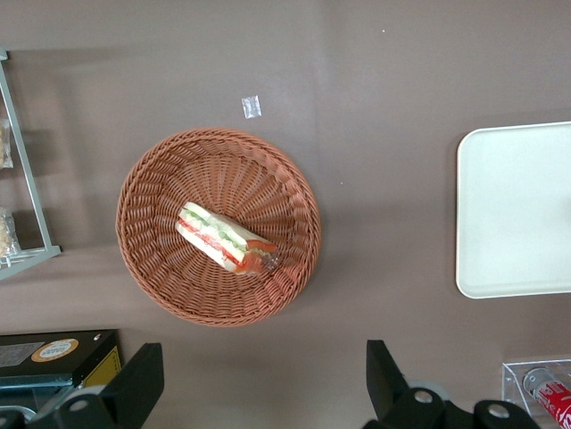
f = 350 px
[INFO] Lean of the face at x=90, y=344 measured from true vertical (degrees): 0
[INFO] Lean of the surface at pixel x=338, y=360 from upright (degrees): 90
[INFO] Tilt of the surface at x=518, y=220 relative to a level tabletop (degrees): 0
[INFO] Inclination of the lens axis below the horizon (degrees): 79
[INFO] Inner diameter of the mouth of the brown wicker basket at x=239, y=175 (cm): 27.5
